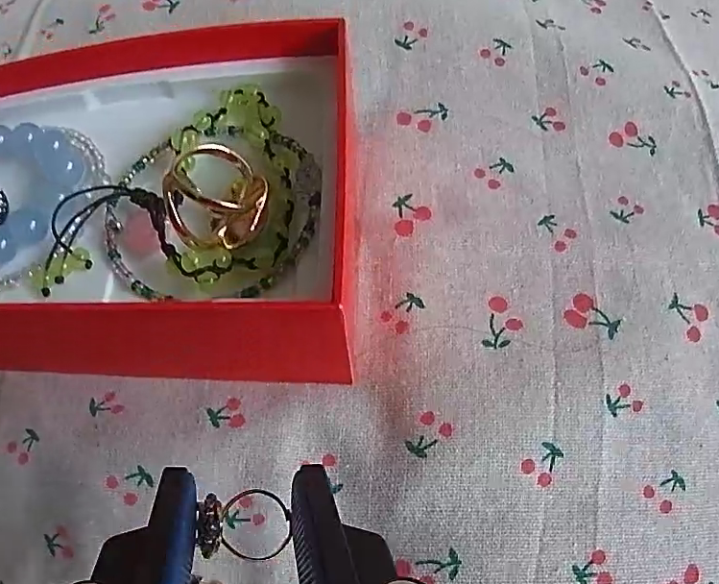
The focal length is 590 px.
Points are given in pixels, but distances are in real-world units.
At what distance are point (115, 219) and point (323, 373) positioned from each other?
2.83 inches

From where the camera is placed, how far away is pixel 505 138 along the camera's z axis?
7.86 inches

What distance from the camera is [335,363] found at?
15.2 centimetres

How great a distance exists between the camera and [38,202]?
0.508 ft

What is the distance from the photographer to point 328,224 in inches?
5.69

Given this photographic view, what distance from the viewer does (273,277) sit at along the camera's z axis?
14.7 cm

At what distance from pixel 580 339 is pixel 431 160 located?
7.7 centimetres

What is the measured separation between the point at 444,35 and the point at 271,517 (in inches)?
7.13

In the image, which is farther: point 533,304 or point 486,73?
point 486,73

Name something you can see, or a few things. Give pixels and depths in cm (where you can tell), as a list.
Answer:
- cherry-print bedspread (628,139): 19.7 cm
- dark wire ring (255,525)
- gold ring (220,202)

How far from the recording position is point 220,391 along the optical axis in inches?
6.55

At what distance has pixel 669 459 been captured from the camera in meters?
0.150

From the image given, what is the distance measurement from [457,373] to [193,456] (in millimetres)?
78

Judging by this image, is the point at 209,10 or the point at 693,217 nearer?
the point at 693,217

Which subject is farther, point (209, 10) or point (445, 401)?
point (209, 10)

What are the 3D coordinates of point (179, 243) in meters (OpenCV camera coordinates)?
(-0.046, -0.013, 0.147)

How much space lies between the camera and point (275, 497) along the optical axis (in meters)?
0.153

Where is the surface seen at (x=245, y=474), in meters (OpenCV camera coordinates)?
(-0.031, 0.050, 0.156)
